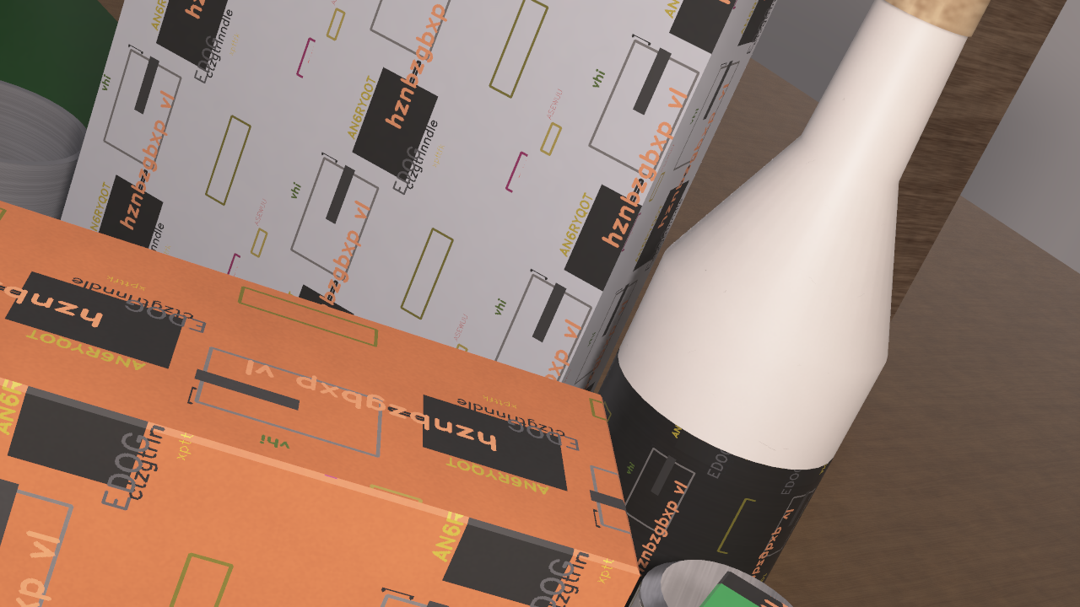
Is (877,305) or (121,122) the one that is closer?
(877,305)

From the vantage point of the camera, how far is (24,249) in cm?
25.8

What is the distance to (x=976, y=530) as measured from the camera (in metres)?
2.833

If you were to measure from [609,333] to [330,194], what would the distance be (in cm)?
10.8

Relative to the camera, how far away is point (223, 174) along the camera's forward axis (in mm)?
528

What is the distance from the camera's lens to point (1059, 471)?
3.273m

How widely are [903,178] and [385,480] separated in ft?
9.005

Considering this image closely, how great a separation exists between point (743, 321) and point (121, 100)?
244 millimetres

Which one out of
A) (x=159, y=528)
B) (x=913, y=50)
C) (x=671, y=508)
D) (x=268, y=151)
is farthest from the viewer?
(x=268, y=151)

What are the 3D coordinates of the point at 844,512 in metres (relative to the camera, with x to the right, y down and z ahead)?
(0.541, 0.371, 2.683)

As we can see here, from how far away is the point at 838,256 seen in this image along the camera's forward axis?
435 mm

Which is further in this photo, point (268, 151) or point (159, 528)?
point (268, 151)

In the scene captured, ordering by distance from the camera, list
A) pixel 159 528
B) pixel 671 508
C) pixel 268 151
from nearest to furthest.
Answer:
pixel 159 528
pixel 671 508
pixel 268 151

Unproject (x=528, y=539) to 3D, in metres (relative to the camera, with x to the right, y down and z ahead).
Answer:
(-0.002, 0.037, 0.239)

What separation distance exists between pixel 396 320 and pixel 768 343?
0.460ft

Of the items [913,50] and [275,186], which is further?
[275,186]

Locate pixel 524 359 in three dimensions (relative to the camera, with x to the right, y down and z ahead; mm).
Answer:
(-5, 19, 500)

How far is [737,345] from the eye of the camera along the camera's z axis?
1.434 ft

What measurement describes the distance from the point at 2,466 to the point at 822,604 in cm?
224.3

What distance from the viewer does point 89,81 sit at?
92.1cm

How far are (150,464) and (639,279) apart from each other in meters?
0.315

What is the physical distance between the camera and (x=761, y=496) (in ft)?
1.496

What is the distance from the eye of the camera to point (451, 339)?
50.8 centimetres
